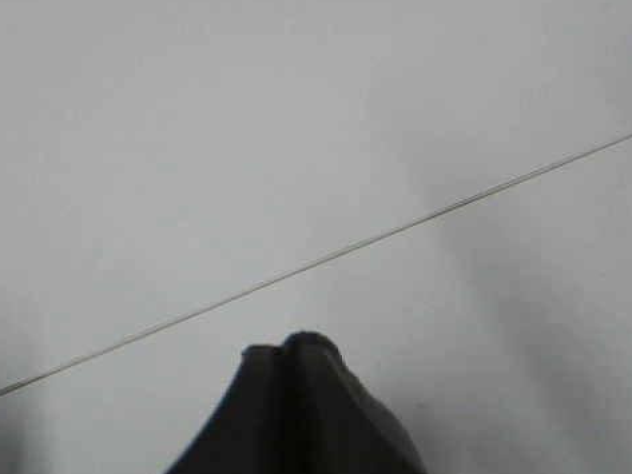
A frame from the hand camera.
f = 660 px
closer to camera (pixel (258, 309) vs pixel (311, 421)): Pixel (311, 421).
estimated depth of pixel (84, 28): 73.4 centimeters.
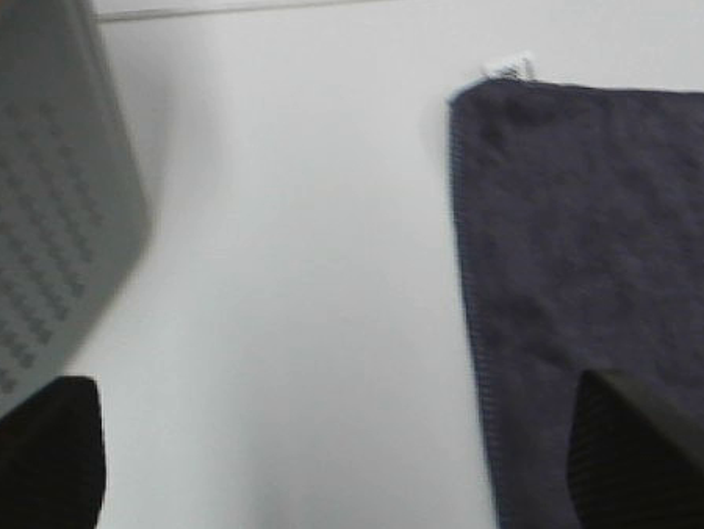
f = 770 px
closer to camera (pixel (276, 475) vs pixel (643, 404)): Pixel (643, 404).
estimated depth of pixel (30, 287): 25.8 centimeters.
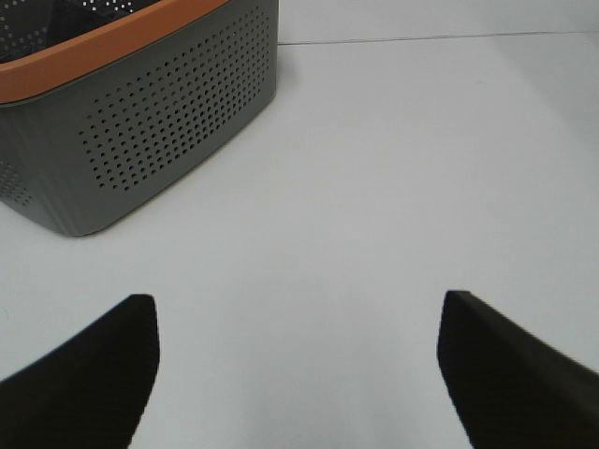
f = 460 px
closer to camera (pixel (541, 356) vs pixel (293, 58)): Pixel (541, 356).
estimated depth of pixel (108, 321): 9.9 centimeters.
